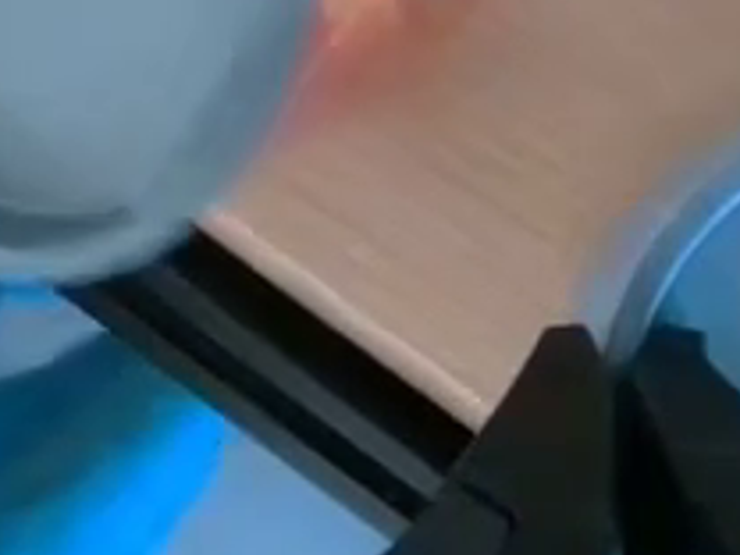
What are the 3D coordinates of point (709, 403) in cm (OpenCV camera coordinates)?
(2.5, 0.9, 8.2)

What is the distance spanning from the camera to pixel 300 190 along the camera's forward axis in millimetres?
163

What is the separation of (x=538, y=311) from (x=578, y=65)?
34 millimetres

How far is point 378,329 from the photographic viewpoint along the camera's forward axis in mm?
166

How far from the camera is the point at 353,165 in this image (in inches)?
6.25

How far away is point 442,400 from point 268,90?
8.2 centimetres

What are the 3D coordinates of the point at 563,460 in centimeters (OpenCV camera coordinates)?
(1.2, 1.2, 7.4)

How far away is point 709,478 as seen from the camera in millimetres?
74

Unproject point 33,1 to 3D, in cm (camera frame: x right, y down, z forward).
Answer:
(-2.9, -2.4, 10.3)

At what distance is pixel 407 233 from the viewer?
0.159 m

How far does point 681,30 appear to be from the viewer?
137 mm

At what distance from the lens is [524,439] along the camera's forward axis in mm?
77

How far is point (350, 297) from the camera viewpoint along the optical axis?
166 millimetres

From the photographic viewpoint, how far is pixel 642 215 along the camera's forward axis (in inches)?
5.75
